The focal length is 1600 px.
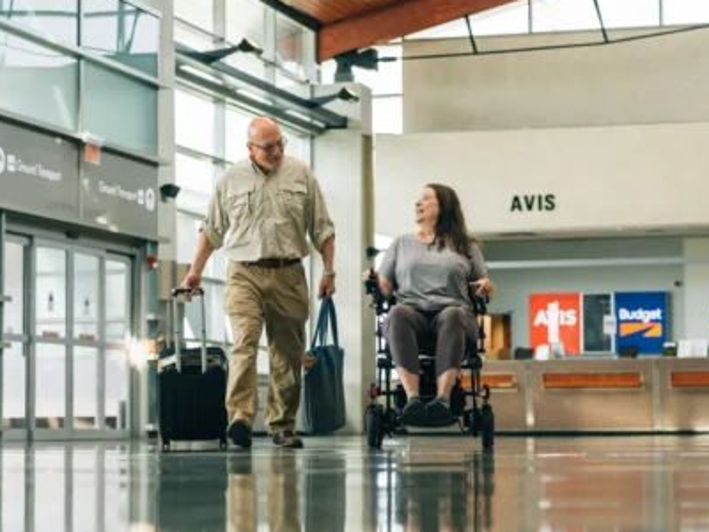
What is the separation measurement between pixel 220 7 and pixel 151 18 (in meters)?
4.07

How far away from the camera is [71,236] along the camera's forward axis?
15613 millimetres

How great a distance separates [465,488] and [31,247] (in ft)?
40.5

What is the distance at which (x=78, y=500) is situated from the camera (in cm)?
259

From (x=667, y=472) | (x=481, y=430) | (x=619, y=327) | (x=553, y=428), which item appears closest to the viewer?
(x=667, y=472)

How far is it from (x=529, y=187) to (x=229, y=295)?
1698 cm

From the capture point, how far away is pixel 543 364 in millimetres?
20995

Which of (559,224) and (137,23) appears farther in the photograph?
(559,224)

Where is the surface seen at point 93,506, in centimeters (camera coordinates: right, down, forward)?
(-39, 36, 240)

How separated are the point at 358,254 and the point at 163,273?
746 cm

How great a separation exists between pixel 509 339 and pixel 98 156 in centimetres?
1132

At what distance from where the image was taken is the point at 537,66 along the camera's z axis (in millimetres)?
25254

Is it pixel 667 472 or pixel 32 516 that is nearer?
pixel 32 516

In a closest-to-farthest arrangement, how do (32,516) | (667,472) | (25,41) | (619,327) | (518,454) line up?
(32,516) < (667,472) < (518,454) < (25,41) < (619,327)

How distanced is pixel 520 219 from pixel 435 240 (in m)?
16.3

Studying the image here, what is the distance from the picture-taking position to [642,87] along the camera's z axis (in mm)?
24806

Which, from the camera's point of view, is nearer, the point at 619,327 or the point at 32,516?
the point at 32,516

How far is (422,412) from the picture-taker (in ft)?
23.4

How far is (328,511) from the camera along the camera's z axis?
7.26 ft

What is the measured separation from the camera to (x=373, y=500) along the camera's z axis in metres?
2.52

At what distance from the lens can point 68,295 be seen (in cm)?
1582

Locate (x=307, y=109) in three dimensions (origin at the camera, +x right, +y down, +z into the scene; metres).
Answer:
(-0.68, -2.28, 23.18)

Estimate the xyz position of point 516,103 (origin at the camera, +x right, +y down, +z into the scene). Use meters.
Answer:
(2.58, -2.58, 25.34)
